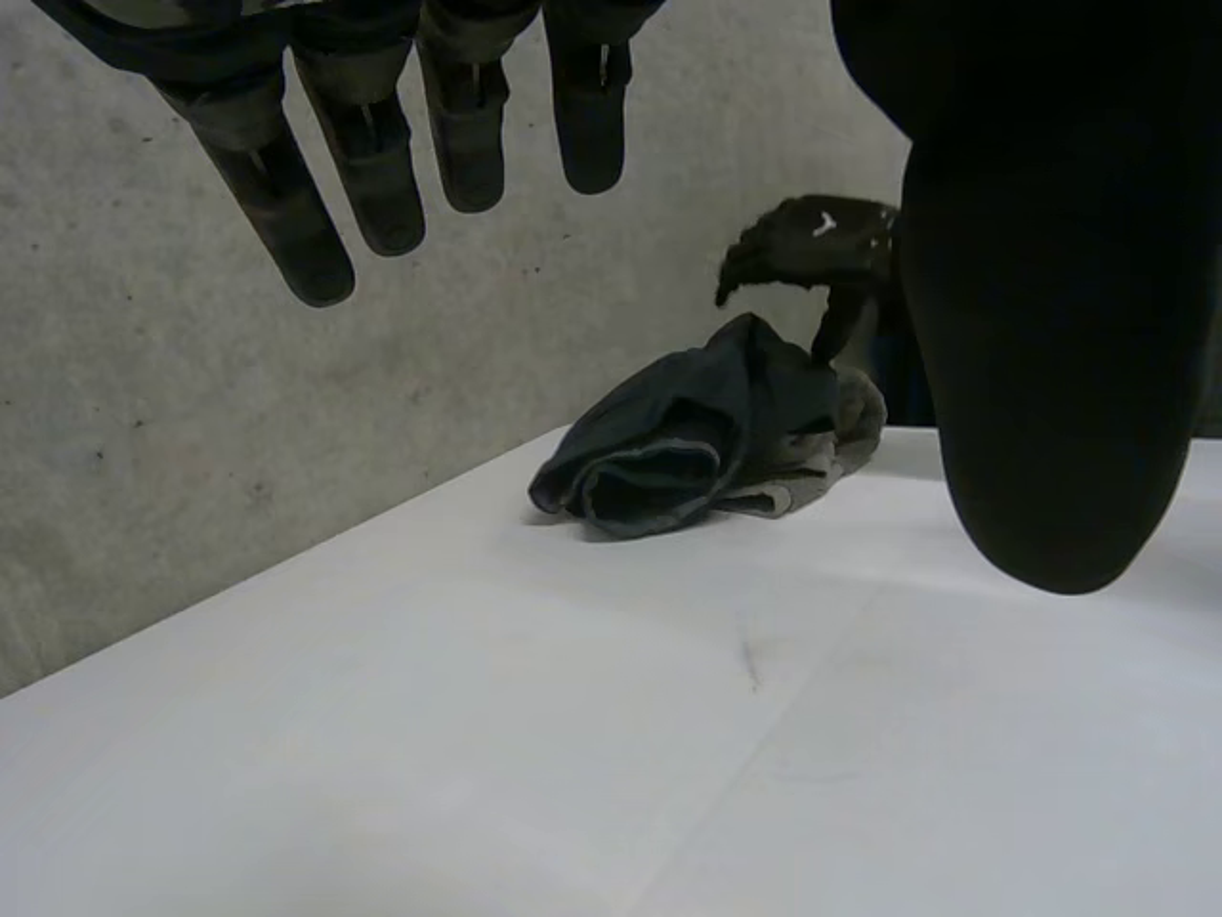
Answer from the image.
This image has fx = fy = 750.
Tip to tip, the dark cloth at pixel (652, 457) measures about 24.6 centimeters.
The distance between the lens and the dark cloth at pixel (652, 457) is 62.7 centimeters.
In reality, the dark cloth at pixel (652, 457) is 12.7 centimeters wide.
